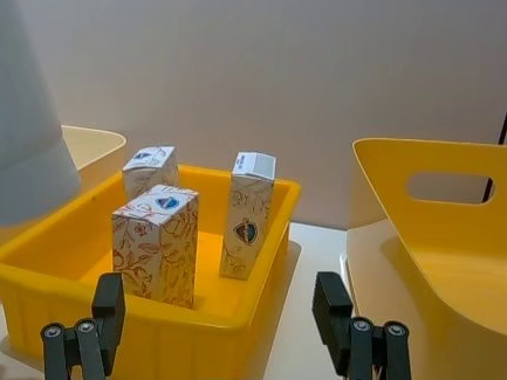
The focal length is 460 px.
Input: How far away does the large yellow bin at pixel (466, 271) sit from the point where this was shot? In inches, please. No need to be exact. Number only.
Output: 17
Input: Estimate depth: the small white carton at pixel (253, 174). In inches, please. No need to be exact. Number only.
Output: 15
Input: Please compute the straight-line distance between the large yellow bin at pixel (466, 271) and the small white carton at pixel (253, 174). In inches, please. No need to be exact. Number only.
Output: 10
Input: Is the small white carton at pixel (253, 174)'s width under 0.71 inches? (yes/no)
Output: no
